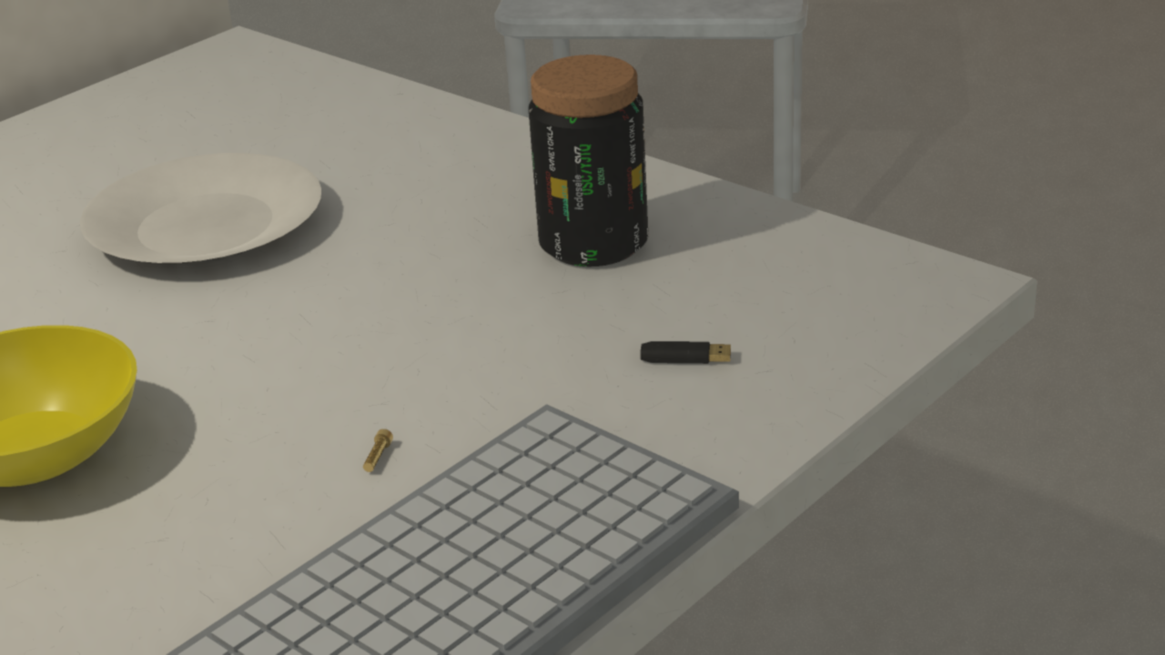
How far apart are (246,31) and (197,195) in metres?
0.317

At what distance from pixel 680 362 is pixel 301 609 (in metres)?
0.284

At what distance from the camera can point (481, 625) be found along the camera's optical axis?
2.605 feet

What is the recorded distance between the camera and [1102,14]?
3.572 m

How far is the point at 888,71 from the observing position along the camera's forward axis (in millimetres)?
3384

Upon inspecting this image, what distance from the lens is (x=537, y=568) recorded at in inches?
32.41

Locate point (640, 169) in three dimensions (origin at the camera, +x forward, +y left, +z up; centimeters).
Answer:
(108.3, -3.6, 9.7)

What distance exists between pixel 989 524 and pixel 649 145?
3.947 feet

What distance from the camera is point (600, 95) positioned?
1042 mm

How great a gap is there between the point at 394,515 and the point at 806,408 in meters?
0.236

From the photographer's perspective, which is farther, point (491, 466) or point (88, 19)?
point (88, 19)

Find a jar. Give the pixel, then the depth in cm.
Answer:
(589, 159), 105.8 cm

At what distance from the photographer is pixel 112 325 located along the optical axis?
1.074 meters

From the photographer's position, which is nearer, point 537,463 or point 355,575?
point 355,575

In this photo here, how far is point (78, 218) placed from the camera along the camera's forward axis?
1.201 m

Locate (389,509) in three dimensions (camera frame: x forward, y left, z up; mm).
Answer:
(874, 96, -91)

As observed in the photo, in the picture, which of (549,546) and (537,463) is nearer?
(549,546)

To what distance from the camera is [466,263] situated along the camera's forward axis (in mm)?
1116
